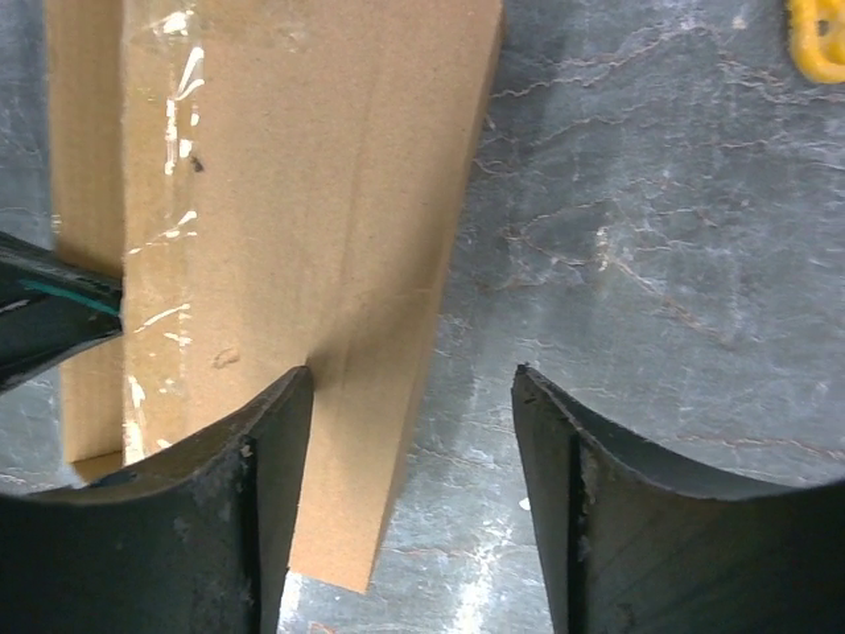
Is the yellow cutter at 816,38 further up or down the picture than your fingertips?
Up
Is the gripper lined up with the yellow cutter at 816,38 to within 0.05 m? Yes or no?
No
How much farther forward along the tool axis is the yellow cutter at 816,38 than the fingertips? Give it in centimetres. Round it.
6 cm
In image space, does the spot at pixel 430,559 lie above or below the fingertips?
Below
